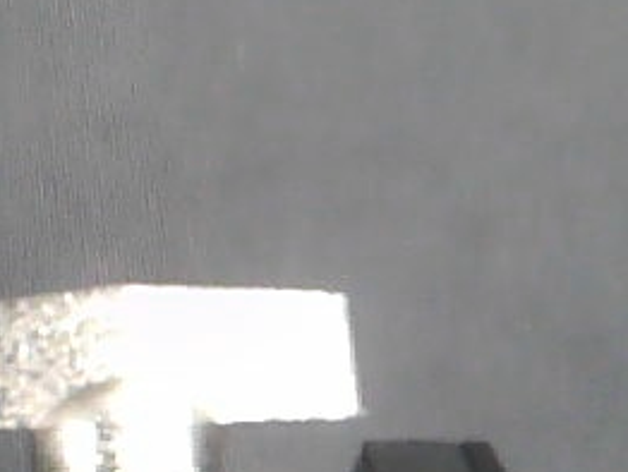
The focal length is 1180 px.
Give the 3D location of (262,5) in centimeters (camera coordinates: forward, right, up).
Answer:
(57.2, -2.4, 11.2)

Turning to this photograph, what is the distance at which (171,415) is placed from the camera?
12.7 cm

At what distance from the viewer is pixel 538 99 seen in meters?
0.56

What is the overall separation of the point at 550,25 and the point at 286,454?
25.0cm

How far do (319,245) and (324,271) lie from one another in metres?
0.01

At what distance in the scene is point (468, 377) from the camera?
0.49 m

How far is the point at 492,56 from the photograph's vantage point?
568 millimetres

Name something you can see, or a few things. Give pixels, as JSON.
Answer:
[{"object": "silvery valve", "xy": [130, 362]}]

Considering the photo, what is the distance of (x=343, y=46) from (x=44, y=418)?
0.46 meters

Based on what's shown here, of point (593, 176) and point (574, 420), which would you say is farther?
point (593, 176)

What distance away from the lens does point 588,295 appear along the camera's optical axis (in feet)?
1.67

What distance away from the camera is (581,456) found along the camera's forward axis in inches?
18.68

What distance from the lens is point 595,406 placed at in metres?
0.48

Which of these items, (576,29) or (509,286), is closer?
(509,286)

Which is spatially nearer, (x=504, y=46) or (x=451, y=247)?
(x=451, y=247)

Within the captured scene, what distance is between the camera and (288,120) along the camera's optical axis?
540 mm

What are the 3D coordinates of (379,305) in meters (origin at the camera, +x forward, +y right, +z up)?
(0.498, 0.026, -0.028)

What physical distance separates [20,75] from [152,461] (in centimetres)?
44.8
